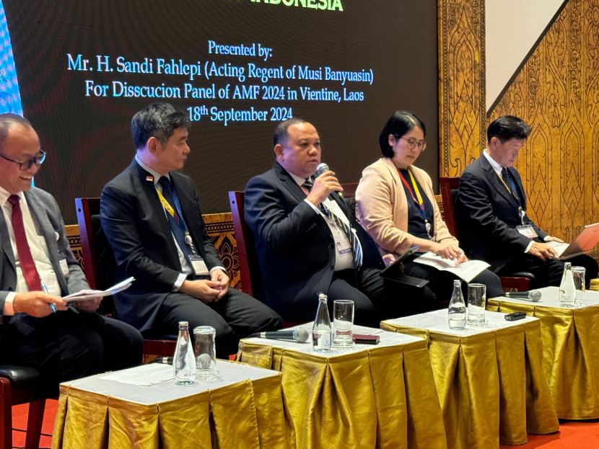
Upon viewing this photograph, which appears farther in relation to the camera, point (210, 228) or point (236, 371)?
point (210, 228)

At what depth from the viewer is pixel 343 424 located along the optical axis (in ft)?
8.75

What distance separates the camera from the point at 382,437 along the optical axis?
108 inches

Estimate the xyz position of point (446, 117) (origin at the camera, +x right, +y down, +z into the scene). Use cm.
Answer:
(119, -87, 638)

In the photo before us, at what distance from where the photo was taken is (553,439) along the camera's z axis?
328cm

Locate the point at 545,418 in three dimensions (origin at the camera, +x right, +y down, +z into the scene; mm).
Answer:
(1041, 820, 3330)

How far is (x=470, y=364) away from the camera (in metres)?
3.00

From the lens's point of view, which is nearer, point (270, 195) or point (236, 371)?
point (236, 371)

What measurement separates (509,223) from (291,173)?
169 cm

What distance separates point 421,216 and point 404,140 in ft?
1.41

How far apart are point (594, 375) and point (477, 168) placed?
1.69 meters

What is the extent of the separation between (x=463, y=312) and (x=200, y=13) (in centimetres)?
264

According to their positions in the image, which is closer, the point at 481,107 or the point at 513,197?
the point at 513,197

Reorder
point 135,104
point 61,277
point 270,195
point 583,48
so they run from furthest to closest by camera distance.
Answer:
point 583,48 > point 135,104 > point 270,195 > point 61,277

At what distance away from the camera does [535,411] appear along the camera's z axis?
333cm

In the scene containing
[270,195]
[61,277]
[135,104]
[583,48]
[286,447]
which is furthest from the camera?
[583,48]

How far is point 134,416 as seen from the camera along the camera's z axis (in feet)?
7.00

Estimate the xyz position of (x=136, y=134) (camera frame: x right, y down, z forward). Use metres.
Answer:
(-0.72, -0.40, 3.47)

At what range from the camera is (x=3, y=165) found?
287 centimetres

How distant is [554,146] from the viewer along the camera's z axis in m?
7.58

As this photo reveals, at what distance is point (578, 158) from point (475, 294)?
5242 millimetres

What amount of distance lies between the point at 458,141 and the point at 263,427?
4.47 m

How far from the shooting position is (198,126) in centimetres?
477
